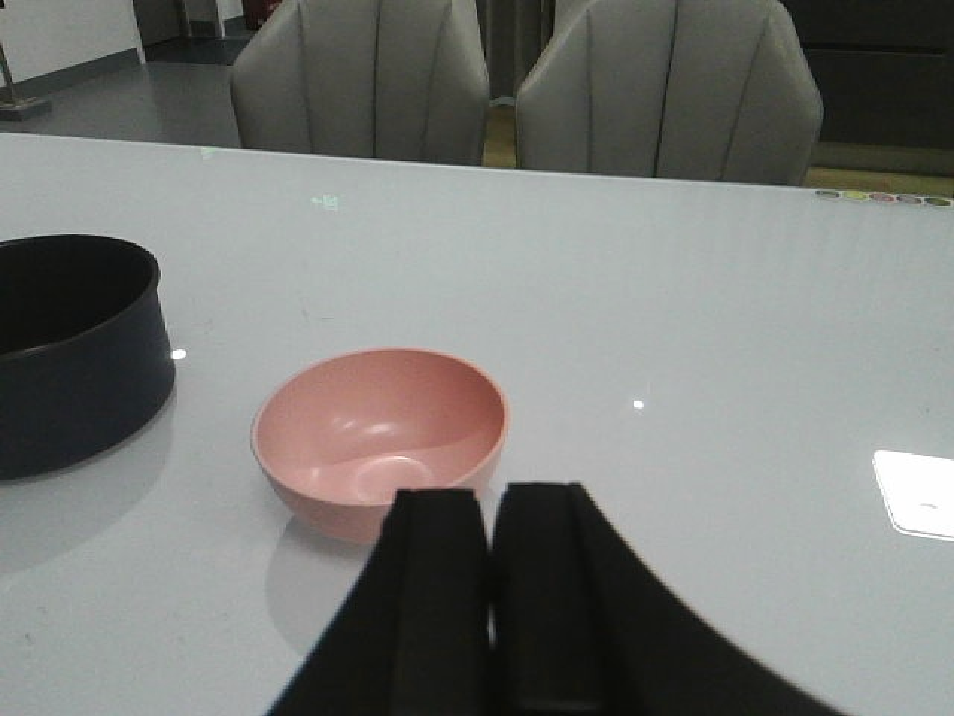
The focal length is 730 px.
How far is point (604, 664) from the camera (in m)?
0.084
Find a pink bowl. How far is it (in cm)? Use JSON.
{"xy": [368, 424], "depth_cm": 44.1}
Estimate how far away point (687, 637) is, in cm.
8.1
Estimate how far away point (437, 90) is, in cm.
129.0
